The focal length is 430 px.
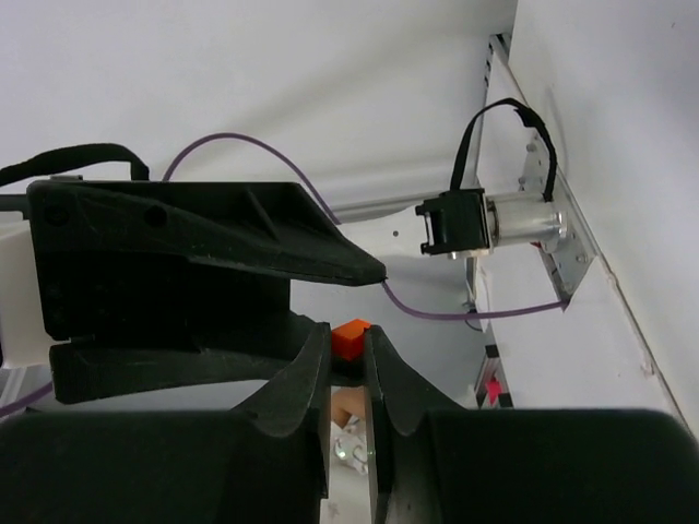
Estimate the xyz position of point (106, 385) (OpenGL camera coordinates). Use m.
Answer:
(-0.098, -0.046, -0.166)

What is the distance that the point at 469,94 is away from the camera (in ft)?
2.587

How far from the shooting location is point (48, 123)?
785 mm

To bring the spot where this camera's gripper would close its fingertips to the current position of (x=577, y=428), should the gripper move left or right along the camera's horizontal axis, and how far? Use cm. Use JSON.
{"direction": "right", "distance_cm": 2.0}

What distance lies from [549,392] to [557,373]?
0.055m

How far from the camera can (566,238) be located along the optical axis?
0.501 meters

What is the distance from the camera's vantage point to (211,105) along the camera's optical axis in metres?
0.779

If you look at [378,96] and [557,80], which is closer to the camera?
[557,80]

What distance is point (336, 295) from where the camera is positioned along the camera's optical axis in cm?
130.8

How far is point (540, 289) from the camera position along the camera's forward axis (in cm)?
61.1

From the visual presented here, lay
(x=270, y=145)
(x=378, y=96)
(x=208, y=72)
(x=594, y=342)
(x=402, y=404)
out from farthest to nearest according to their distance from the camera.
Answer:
1. (x=270, y=145)
2. (x=378, y=96)
3. (x=208, y=72)
4. (x=594, y=342)
5. (x=402, y=404)

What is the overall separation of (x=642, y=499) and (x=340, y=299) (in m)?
1.299

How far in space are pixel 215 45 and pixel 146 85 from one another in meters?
0.151

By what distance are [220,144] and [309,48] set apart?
0.885 ft

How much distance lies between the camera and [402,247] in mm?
527

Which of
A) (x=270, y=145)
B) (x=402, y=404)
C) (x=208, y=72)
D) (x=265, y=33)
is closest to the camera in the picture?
(x=402, y=404)

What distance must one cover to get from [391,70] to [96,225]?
0.694m

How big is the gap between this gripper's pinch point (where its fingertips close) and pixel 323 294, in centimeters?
115.3

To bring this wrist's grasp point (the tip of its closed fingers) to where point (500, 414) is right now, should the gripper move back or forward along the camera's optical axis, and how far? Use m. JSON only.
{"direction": "back", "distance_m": 0.115}

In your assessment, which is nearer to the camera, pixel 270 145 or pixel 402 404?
pixel 402 404

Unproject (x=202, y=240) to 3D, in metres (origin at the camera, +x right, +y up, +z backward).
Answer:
(-0.054, 0.009, -0.150)

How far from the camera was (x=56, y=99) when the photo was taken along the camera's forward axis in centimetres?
74.9

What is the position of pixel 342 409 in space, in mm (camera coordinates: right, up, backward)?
(-41, -383, -1153)

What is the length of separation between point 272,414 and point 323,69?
2.486 ft

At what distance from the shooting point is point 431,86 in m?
0.772

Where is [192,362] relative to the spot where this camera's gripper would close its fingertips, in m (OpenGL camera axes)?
(-0.060, -0.015, -0.014)

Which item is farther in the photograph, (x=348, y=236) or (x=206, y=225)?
(x=348, y=236)
